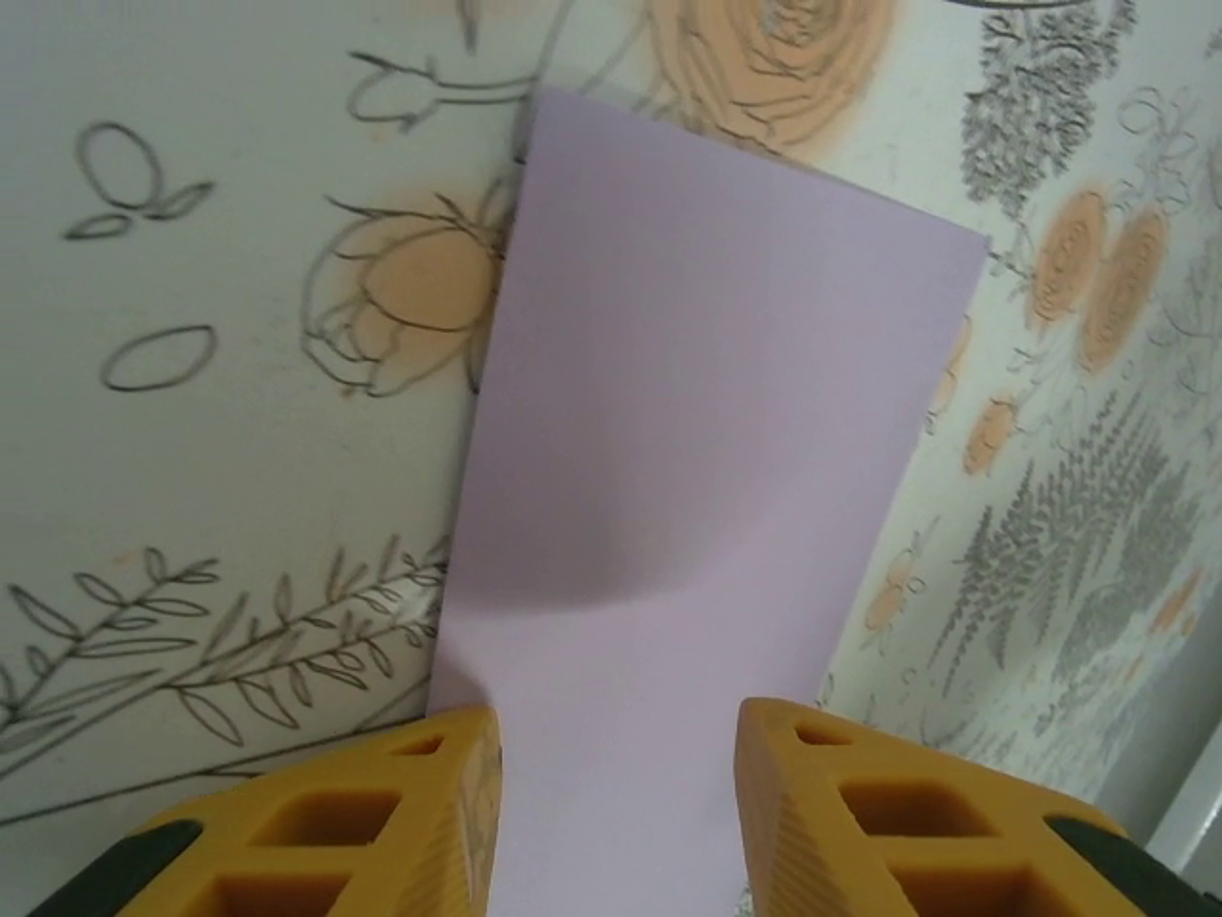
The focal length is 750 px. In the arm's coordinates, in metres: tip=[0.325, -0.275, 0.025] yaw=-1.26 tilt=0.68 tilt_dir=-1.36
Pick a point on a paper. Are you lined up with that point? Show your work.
Paper: at (728, 323)
Going straight down, the gripper lands at: (556, 678)
Gap right in the picture ≈ 0.029 m
Gap up in the picture ≈ 0.044 m
Picture right, in the arm's axes = (cos(yaw), sin(yaw)) = (cos(-1.26), sin(-1.26)) = (0.306, -0.952)
Picture up, in the arm's axes = (-sin(yaw), cos(yaw)) = (0.952, 0.306)
Move = gap right × picture right + gap up × picture up = 0.029 × (0.306, -0.952) + 0.044 × (0.952, 0.306) = (0.051, -0.014) m
Goal = tip + move = (0.325, -0.275) + (0.051, -0.014) = (0.376, -0.289) m
Length of the move = √(0.051² + (-0.014)²) = 0.053 m
Lined up (within 0.02 m)? 0.053 ≥ 0.02, so no
